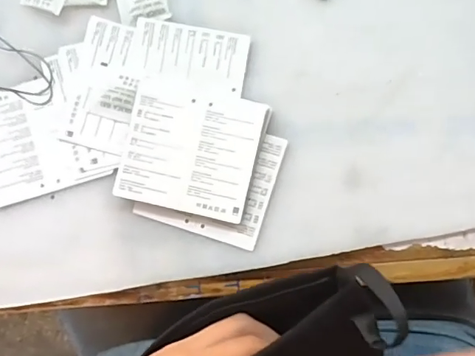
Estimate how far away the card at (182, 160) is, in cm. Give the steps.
Edges: (128, 130), (255, 161)
True span ≈ 10.2 cm
Span in the image = √((255 - 128)² + (161 - 130)²) = 131 px
Focal length ≈ 470 px
Depth = focal length · true span / span in the image = 470 · 10.2 / 131 = 36.6 cm
